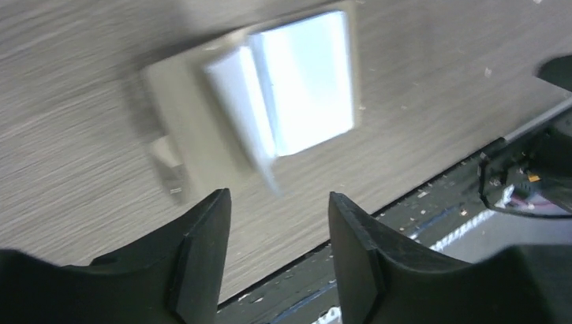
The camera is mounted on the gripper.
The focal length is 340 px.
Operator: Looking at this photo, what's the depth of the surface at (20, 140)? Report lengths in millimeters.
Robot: Estimated at 194 millimeters.
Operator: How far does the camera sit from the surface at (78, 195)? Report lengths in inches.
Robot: Depth: 8.8 inches.
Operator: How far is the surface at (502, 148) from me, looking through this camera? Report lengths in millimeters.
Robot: Somewhere near 423 millimeters.
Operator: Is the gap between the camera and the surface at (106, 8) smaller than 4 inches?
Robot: Nope.
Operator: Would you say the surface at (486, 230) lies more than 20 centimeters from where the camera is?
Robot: Yep.
